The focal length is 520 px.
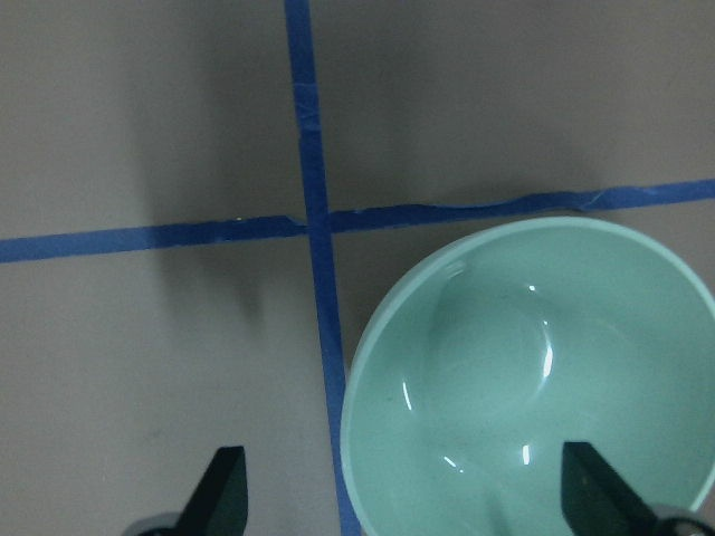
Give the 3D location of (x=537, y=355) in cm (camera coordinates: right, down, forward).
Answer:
(8.3, 4.0, 24.4)

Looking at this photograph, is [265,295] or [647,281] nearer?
[647,281]

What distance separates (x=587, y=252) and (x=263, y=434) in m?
0.16

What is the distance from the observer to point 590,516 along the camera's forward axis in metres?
0.13

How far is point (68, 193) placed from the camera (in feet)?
0.69

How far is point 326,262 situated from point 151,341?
8.4 cm

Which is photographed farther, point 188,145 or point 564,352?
point 564,352

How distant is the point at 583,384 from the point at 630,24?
165 mm

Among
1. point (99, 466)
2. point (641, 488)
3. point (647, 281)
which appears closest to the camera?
point (647, 281)

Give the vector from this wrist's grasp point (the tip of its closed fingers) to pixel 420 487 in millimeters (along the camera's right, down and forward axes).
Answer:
(13, 35, 59)

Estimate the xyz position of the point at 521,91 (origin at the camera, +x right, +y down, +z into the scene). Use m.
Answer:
(0.071, -0.079, 0.229)

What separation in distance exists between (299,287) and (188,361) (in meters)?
0.06

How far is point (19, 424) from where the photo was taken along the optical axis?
0.23 m

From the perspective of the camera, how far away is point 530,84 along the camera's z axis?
0.23 metres

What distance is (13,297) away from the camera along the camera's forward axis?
0.22m

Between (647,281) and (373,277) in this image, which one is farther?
(373,277)

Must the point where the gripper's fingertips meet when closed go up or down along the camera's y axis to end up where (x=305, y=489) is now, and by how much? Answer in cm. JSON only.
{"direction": "down", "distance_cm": 4.8}

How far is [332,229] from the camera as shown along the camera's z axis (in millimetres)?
228

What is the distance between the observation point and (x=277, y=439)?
0.24m

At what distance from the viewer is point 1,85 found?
0.659 feet

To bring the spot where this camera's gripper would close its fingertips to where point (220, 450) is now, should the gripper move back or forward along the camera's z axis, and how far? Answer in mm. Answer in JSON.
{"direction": "back", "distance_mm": 19}

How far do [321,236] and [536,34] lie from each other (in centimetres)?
12.9

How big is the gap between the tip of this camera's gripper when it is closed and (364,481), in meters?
0.03

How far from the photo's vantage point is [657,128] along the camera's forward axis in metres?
0.24

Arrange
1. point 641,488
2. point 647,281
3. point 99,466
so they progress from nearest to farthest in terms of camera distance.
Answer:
point 647,281, point 641,488, point 99,466

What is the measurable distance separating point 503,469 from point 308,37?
8.23 inches

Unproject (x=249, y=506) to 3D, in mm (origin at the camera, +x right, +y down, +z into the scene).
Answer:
(-53, 113, 247)
